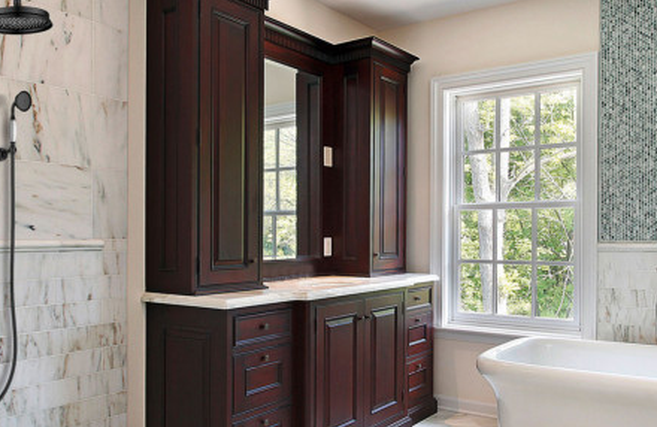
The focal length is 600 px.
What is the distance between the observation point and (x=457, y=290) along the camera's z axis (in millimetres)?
4380

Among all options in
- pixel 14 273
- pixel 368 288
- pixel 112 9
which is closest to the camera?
pixel 14 273

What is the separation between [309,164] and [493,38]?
1.56 meters

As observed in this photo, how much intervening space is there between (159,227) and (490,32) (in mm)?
2737

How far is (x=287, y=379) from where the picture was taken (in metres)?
2.85

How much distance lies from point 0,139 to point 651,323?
356 centimetres

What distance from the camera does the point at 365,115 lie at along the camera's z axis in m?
3.96

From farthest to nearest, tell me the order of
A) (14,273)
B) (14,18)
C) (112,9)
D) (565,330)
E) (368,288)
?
(565,330) > (368,288) > (112,9) > (14,273) > (14,18)

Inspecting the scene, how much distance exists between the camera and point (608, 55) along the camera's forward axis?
383 centimetres

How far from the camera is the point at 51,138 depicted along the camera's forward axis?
2448mm

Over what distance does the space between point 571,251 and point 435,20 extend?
187 cm

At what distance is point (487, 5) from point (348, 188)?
1.57 meters

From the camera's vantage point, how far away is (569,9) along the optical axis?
396 cm

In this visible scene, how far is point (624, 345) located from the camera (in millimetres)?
3478

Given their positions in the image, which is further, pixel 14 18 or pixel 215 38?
pixel 215 38

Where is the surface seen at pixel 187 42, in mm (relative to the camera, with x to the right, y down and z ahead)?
(-625, -754, 2652)

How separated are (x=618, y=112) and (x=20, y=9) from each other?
3.31 m

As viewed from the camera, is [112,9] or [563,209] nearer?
[112,9]

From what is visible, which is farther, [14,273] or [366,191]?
[366,191]

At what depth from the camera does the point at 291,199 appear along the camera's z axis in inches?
143

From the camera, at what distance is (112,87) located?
2.69 meters

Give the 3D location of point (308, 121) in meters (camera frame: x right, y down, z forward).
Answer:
(-0.13, -0.58, 3.84)

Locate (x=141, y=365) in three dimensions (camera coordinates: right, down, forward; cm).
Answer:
(-87, 71, 273)
